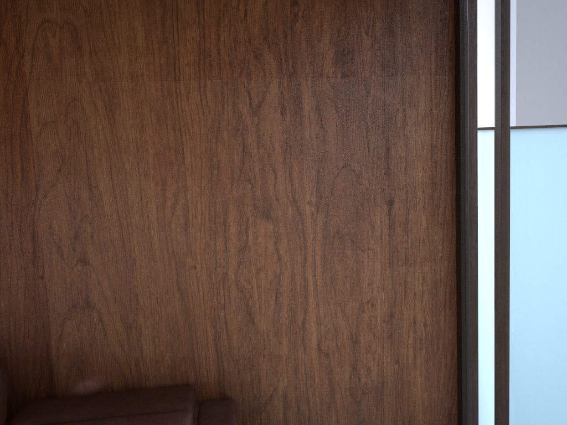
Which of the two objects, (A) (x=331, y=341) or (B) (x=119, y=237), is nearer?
(B) (x=119, y=237)

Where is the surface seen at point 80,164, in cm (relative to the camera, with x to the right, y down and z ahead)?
(-80, -19, 187)

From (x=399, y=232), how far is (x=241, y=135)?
77cm

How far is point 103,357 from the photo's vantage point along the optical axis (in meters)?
1.95

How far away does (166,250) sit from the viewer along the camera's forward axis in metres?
1.94

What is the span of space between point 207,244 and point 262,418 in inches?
30.5

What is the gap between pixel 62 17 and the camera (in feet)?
5.94

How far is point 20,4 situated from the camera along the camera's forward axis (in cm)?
179

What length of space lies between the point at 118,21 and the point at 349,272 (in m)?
1.33

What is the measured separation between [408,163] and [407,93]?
0.93ft

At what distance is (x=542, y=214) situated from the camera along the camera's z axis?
1541 mm

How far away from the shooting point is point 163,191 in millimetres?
1918

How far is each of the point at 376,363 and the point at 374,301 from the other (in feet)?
0.89

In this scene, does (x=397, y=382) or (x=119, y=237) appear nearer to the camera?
(x=119, y=237)

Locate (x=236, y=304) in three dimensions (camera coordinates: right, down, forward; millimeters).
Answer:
(-226, 364, 2000)

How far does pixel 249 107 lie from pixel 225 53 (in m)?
0.22

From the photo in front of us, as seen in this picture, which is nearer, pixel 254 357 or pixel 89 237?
pixel 89 237

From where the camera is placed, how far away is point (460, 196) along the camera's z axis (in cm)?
204

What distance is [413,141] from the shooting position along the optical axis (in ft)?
6.67

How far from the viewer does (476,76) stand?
1890mm

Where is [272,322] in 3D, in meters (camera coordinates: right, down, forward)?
(-0.08, 0.44, 2.03)
